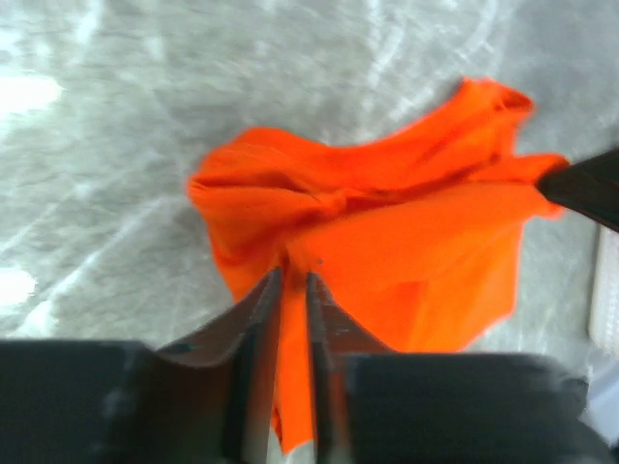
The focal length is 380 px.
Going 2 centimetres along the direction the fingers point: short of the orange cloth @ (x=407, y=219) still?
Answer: yes
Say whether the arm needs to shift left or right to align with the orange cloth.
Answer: right
